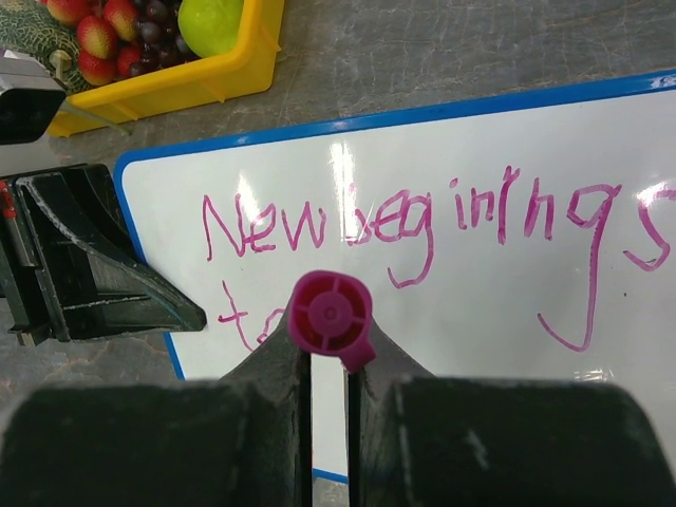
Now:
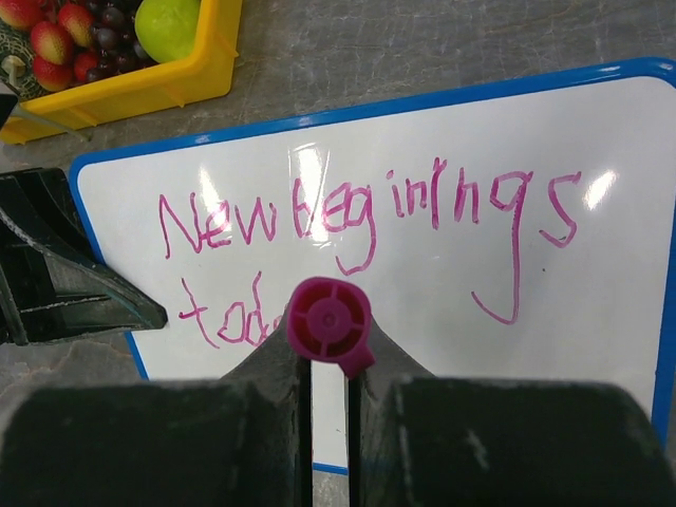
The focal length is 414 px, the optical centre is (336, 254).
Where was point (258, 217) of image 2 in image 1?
[306, 222]
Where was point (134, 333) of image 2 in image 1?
[173, 334]
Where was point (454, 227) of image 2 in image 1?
[523, 243]
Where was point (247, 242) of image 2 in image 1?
[293, 248]
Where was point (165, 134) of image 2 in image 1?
[204, 129]
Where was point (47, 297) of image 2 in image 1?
[88, 295]
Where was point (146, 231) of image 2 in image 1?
[188, 233]
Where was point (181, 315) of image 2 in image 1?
[220, 318]
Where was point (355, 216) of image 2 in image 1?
[412, 225]
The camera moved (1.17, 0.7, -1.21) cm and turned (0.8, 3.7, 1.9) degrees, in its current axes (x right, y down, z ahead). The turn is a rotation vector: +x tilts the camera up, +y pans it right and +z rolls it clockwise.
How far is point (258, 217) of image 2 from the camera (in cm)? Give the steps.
Same point in image 1: (306, 222)
Lens distortion: small
With the camera's turn undone = (306, 222) rotated by (-0.8, -3.7, -1.9) degrees = (278, 229)
Parallax in x = 278 - 258 = 20 px
Pixels from centre = 278 - 336 = -58 px
Depth = (focal length × move right - pixels from centre × move ahead) / parallax = (414 × 1.17 - (-58) × (-1.21)) / 20 = (484.38 - 70.18) / 20 = 414.2 / 20 = 20.7 cm
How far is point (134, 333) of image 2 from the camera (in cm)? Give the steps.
Same point in image 1: (173, 334)
Lens distortion: small
With the camera's turn undone = (173, 334) rotated by (-0.8, -3.7, -1.9) degrees = (144, 348)
Parallax in y = 348 - 333 = 15 px
Pixels from centre = 348 - 254 = 94 px
Depth = (focal length × move down - pixels from centre × move ahead) / parallax = (414 × 0.7 - 94 × (-1.21)) / 15 = (289.8 - (-113.74)) / 15 = 403.54 / 15 = 26.9 cm
